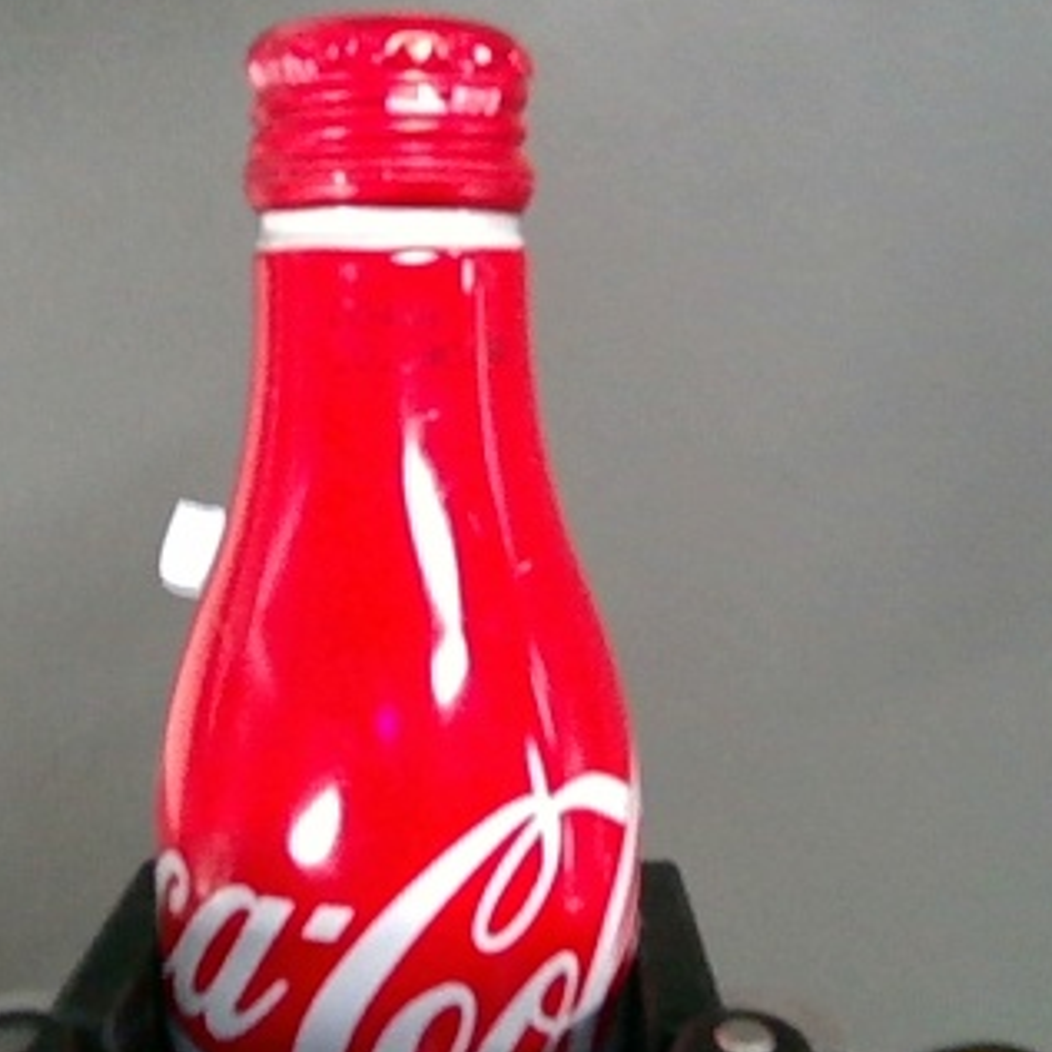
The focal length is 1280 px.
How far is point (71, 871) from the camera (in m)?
0.482
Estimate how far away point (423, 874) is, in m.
0.111
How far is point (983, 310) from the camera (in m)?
0.478
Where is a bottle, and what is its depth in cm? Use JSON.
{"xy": [396, 801], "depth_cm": 11.1}
